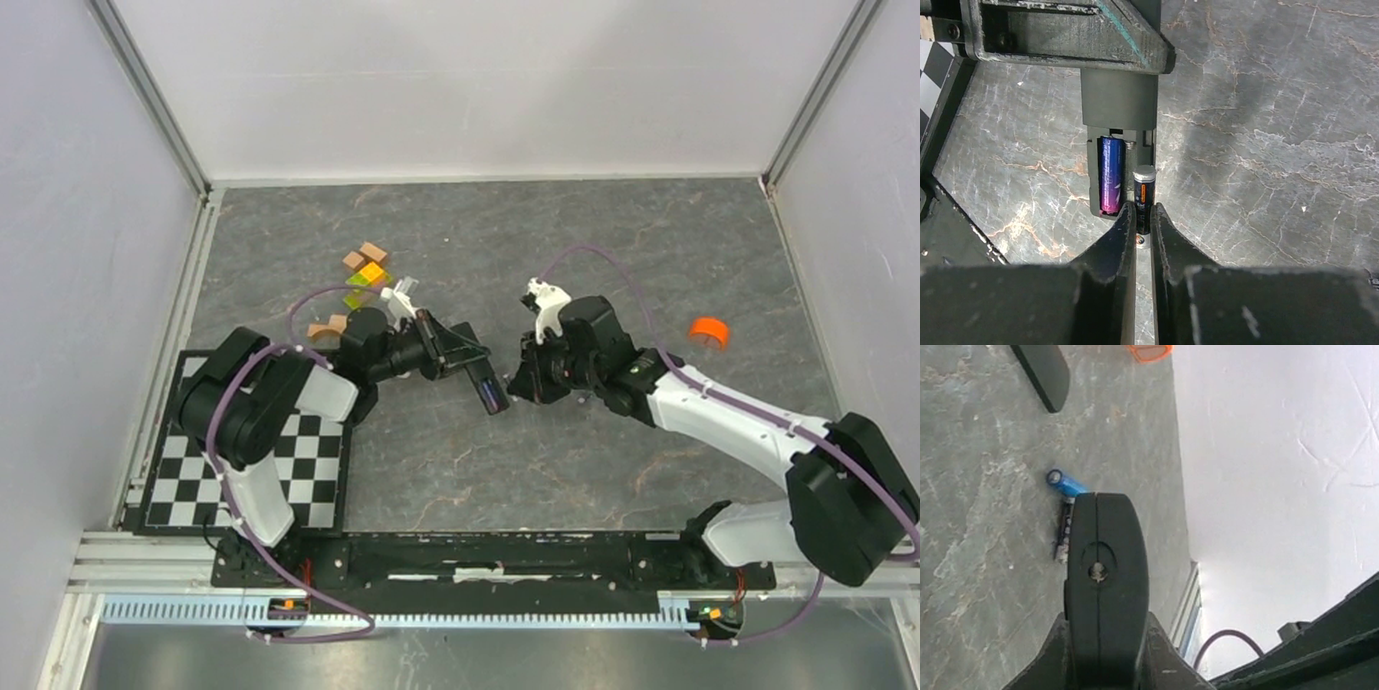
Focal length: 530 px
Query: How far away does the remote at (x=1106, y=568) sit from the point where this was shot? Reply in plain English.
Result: The z-distance from the camera to the remote at (x=1106, y=568) is 89 mm.
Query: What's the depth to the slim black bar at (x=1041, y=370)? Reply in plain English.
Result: The camera sees the slim black bar at (x=1041, y=370) at a depth of 300 mm.
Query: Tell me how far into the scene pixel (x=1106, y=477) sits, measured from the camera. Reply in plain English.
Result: From where the picture was taken, pixel (x=1106, y=477) is about 413 mm away.
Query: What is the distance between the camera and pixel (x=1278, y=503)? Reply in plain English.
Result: The z-distance from the camera to pixel (x=1278, y=503) is 744 mm.
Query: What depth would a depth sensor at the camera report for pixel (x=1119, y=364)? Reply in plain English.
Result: The distance between the lens and pixel (x=1119, y=364) is 455 mm.
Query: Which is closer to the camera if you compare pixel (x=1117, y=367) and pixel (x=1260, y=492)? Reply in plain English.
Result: Comparing how far pixel (x=1117, y=367) and pixel (x=1260, y=492) are from the camera, the nearer is pixel (x=1117, y=367).
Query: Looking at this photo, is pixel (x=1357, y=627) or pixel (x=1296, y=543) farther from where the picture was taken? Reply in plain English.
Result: Of pixel (x=1357, y=627) and pixel (x=1296, y=543), the one sitting further away is pixel (x=1296, y=543).
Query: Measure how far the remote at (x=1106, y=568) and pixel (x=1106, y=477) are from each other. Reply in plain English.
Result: The segment joining the remote at (x=1106, y=568) and pixel (x=1106, y=477) has a length of 327 mm.
